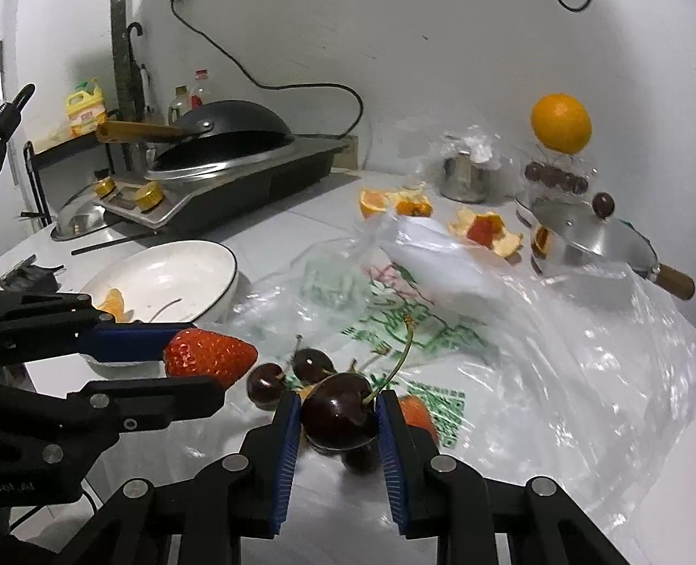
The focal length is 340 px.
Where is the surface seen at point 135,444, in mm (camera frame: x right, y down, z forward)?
(-140, 104, 171)

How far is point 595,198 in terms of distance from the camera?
294 mm

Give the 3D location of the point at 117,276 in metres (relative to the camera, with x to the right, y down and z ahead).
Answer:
(-0.260, -0.012, 0.319)

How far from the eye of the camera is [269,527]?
6.0 cm

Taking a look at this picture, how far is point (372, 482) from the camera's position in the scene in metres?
0.16

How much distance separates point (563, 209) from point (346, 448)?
0.37 meters

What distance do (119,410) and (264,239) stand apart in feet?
1.17

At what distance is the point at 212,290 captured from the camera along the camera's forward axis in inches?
12.23

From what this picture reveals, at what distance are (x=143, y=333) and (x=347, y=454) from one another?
118 millimetres

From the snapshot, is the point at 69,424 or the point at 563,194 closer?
the point at 69,424

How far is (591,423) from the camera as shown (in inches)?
5.85

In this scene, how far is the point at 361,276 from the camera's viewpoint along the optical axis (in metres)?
0.27

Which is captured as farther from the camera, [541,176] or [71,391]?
[541,176]

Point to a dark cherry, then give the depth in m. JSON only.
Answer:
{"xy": [340, 416], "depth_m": 0.106}

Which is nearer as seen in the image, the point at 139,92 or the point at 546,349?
the point at 546,349

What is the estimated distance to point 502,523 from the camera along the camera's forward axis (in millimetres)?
58

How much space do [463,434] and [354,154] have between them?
644 millimetres

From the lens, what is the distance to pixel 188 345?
0.12m

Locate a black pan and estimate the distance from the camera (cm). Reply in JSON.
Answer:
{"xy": [228, 129], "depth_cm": 53.4}
